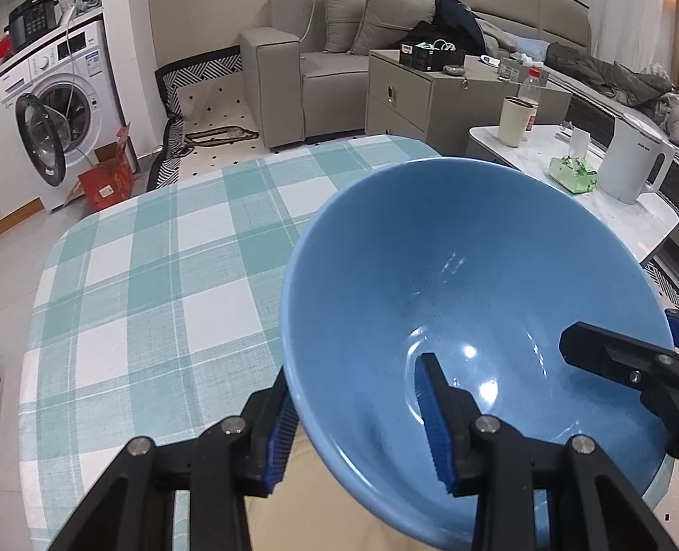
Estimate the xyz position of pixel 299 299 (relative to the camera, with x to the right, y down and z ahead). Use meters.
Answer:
(-0.013, 0.008, 0.102)

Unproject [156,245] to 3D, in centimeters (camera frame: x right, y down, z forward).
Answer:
(-24.3, -3.9, 38.5)

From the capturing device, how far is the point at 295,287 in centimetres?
10.2

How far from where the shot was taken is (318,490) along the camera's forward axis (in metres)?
0.201

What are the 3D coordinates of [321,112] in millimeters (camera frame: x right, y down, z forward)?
(-91, -731, 1339)

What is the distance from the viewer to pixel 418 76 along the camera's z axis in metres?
0.816

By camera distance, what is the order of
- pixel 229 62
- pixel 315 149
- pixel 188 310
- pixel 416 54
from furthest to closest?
pixel 229 62 > pixel 416 54 > pixel 315 149 > pixel 188 310

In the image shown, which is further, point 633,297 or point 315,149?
point 315,149

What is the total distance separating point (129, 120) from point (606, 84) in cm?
268.0

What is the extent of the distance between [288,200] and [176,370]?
26.5cm

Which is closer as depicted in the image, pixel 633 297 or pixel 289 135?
pixel 633 297

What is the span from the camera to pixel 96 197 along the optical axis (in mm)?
1093

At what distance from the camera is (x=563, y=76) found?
51.17 inches

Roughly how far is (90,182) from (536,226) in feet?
4.909

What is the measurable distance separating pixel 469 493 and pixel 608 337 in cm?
8.6

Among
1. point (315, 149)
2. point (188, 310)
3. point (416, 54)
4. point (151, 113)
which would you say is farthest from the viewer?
point (151, 113)

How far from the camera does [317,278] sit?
0.115 meters

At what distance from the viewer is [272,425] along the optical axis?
0.080 metres

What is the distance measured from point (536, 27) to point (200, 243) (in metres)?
3.025

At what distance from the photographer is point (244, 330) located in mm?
304

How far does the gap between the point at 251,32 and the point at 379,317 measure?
1820mm

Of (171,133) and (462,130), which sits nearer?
(462,130)

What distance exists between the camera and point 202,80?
1613 mm
